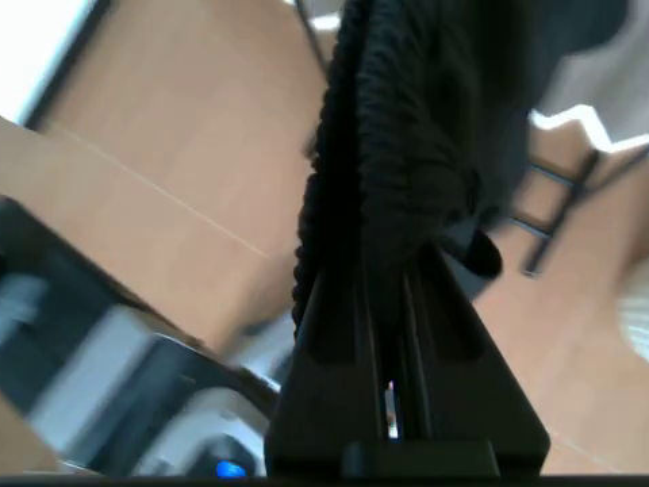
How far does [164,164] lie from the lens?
5.053 ft

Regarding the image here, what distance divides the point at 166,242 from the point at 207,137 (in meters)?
0.382

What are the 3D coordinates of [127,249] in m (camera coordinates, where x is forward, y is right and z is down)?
(1.513, -0.659, 0.020)

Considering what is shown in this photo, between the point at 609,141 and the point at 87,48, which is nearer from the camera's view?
the point at 609,141

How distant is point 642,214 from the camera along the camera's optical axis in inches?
45.78

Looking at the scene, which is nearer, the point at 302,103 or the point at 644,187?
the point at 644,187

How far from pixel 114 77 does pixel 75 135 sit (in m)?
0.256

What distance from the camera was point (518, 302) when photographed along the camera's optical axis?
1.212m

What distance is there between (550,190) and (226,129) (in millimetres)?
1046

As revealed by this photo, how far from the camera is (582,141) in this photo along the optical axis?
4.024 ft

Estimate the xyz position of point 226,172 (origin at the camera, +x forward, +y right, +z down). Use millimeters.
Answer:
(1485, -323, -236)

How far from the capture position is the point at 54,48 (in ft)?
5.232

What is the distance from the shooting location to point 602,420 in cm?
112.0

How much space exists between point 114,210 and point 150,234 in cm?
17.1

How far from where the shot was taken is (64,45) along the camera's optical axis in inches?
63.35

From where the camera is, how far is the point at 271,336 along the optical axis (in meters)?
1.105

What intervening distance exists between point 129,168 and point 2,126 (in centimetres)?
59.2

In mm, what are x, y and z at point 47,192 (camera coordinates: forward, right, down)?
(1620, -990, -182)

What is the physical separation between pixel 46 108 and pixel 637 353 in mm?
2100

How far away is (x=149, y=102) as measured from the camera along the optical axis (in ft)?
5.233

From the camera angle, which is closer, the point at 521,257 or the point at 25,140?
the point at 521,257
